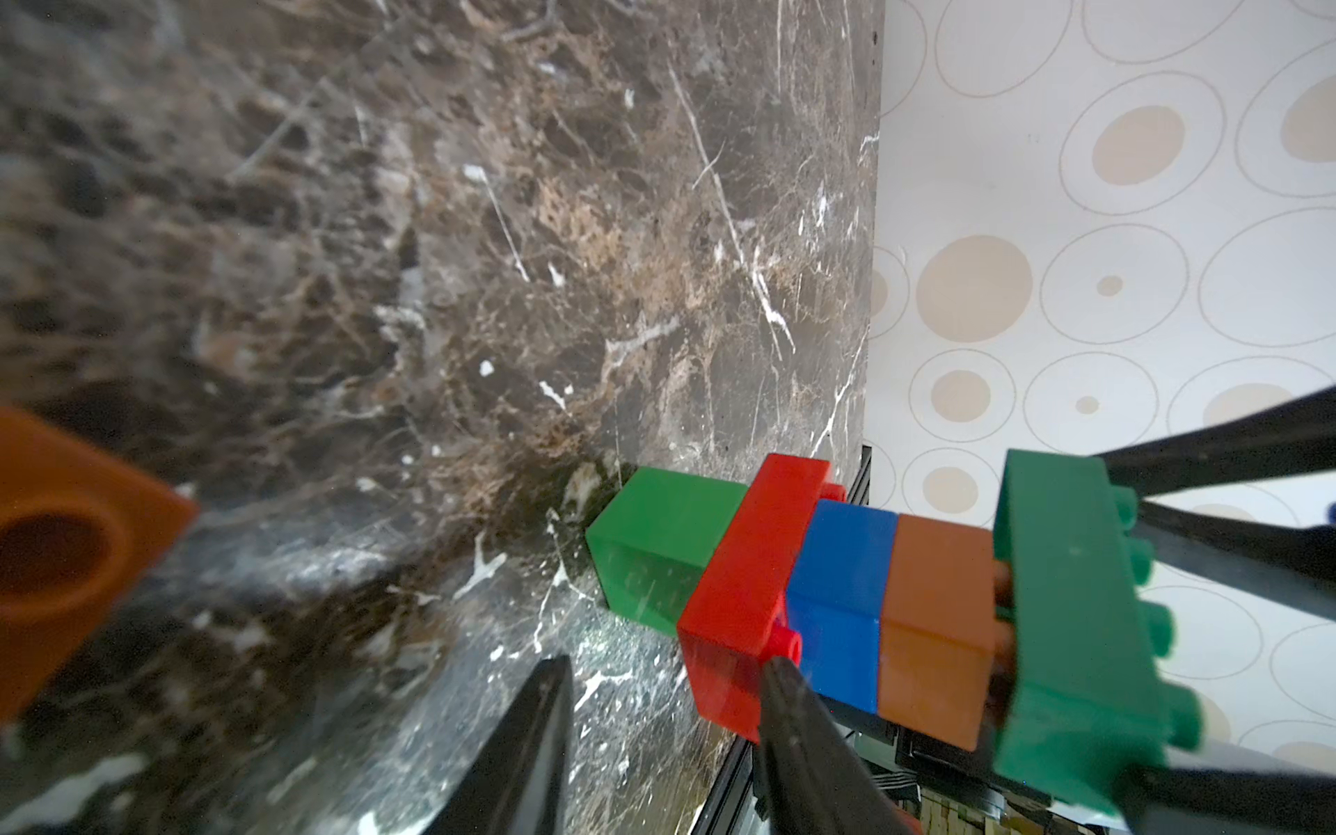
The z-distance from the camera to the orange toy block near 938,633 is 89 mm.
